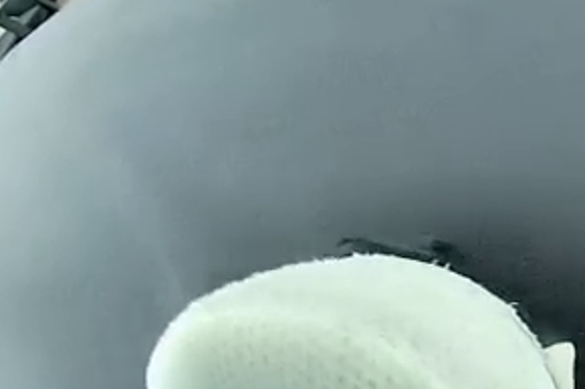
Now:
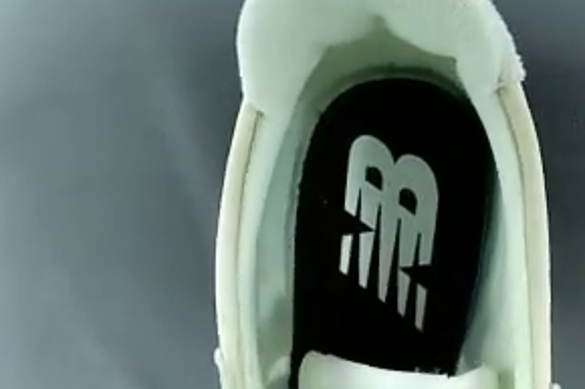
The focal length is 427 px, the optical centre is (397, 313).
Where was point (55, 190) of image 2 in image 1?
out of view
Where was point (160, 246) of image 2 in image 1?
out of view
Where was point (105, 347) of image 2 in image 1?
out of view
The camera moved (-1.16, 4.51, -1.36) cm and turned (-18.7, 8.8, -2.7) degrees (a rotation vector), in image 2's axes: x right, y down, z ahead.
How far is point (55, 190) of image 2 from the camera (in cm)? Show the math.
Same point in image 1: out of view, so can't triangulate
Estimated depth ≈ 17.6 cm
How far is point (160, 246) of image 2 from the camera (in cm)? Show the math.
Same point in image 1: out of view, so can't triangulate
Estimated depth ≈ 17.8 cm
